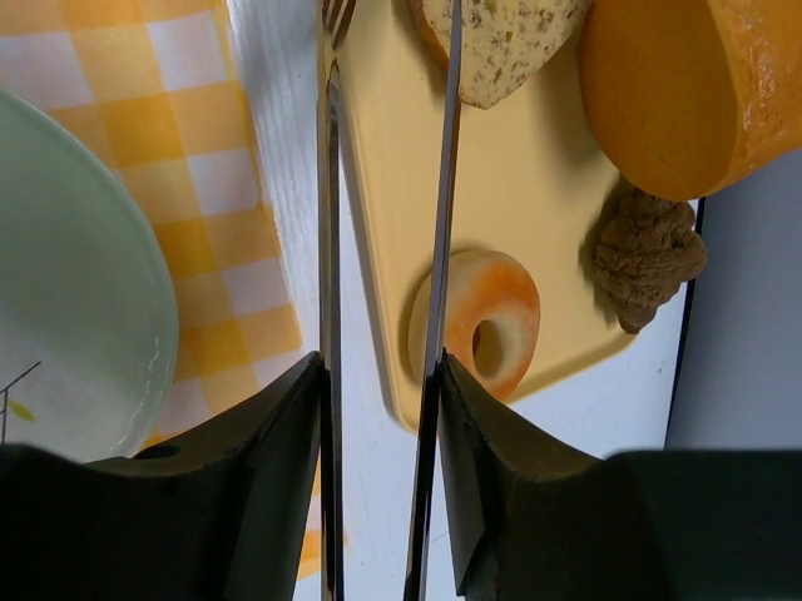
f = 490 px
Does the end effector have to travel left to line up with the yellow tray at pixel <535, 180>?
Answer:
no
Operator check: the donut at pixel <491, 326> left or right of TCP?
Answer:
Pretty sure it's right.
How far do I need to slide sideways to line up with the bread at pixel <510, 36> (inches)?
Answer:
2.2 in right.
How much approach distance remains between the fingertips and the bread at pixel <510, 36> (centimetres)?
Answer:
Roughly 16.5 cm.
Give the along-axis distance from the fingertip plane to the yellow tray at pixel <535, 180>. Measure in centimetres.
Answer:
About 16.7 cm, forward only.
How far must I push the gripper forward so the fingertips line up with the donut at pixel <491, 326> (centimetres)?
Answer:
Around 8.6 cm forward.
